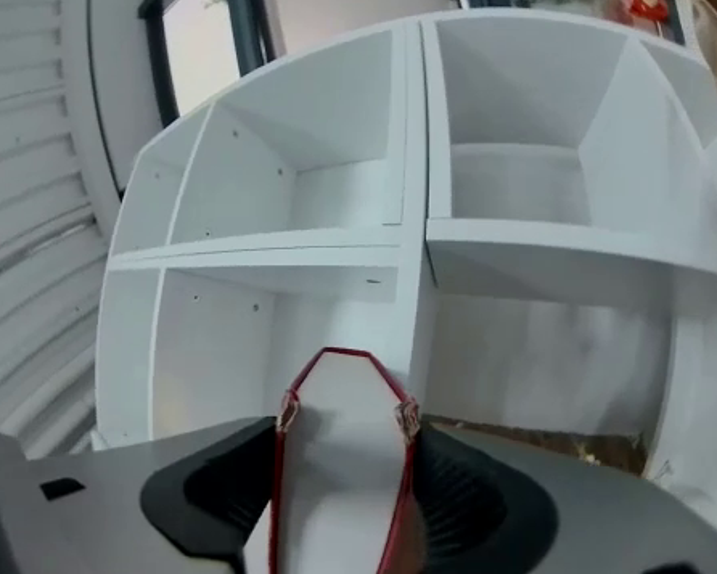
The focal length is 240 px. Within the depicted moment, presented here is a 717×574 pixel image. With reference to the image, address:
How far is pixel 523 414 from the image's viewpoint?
375 mm

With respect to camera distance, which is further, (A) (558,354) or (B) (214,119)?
(A) (558,354)

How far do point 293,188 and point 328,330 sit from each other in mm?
344

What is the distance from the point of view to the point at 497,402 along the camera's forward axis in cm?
39.4

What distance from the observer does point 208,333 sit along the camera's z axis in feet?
1.169

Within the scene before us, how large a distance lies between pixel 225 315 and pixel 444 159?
1.311ft

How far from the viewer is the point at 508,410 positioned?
385 millimetres

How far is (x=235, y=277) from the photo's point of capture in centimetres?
32.7

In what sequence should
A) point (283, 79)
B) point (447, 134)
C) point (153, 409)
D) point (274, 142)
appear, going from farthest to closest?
1. point (274, 142)
2. point (283, 79)
3. point (153, 409)
4. point (447, 134)

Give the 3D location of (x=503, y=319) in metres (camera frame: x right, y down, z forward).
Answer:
(0.270, 0.057, 0.415)

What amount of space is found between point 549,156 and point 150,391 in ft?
2.532

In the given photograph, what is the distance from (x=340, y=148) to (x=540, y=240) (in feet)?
1.468

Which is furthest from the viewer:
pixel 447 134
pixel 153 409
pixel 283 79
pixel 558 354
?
pixel 558 354

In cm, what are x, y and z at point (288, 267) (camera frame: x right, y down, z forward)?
(-6.5, -1.8, 22.0)

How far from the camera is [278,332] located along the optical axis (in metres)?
0.496

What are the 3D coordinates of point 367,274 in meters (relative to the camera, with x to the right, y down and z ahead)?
(0.008, -0.011, 0.209)

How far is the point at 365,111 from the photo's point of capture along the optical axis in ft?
1.207

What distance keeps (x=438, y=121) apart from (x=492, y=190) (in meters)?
0.312

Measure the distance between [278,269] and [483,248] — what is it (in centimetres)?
18.0

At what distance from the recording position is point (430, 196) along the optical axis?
17.0 cm

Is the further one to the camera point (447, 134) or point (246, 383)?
point (246, 383)

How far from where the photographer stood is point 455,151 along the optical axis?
430 mm

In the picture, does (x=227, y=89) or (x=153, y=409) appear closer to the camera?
(x=153, y=409)
